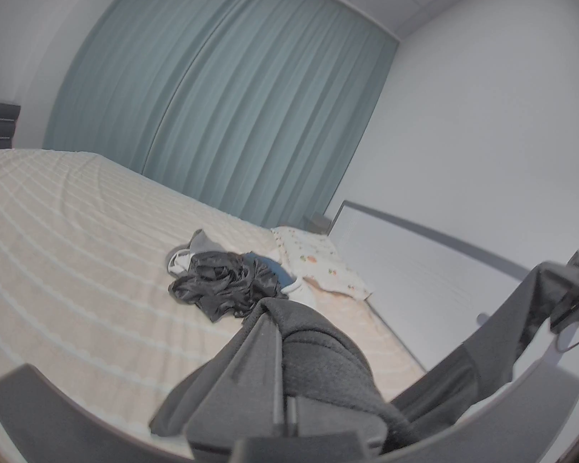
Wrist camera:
- Quick sanity check: the surface at (332, 69) more than 0.9 metres out from the camera? Yes or no?
= Yes.
- What's the distance from my viewpoint to the surface at (370, 63), in m? A rough figure will do. Just the number.
= 1.4
- Not the pixel distance, the real one: how far is the surface at (125, 153) from the surface at (281, 189), in m? A rough figure will do. Just the number.
= 1.5
- Guess how far the surface at (118, 159) is from the lens. Report lengths in m. A rough figure will do. Just the number.
= 1.2
